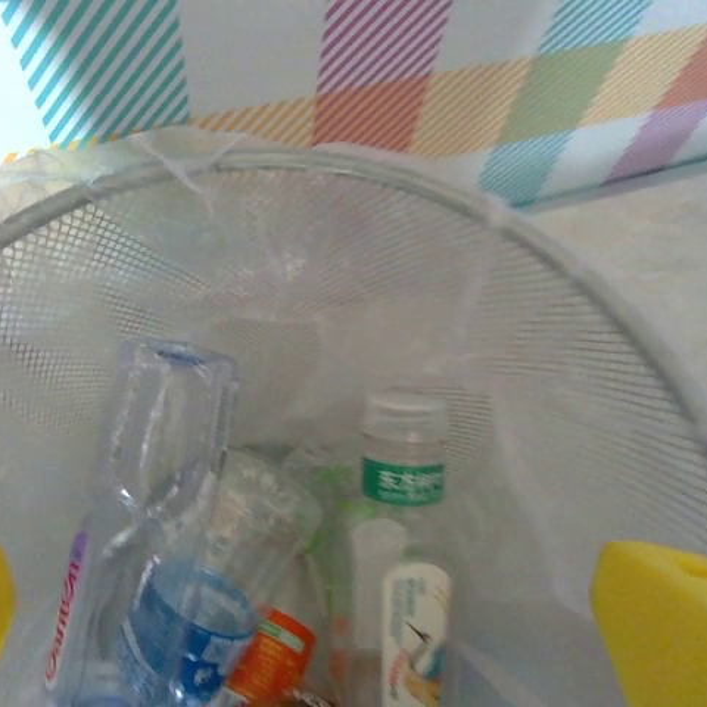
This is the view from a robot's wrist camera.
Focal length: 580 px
Distance and direction, both horizontal and vertical, from the gripper's aim to the bin at [570, 295]?
=> Right: 0.091 metres, up: 0.006 metres
How far ahead of your fingertips is the blue label at [165, 589], counting only the way the gripper faces?
=> 0.133 metres
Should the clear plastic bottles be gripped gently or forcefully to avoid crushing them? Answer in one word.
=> Gently
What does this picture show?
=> It shows a look down into a round mesh bin with a clear liner, holding empty-looking plastic bottles and other packaging, with a colourful checked and striped fabric behind it.
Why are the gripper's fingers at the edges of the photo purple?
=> They aren't purple; the parts visible at the edges are yellow.
Advance the TCP 0.09 metres along its approach direction: would it remain short of the bin at [570, 295]?
=> Yes
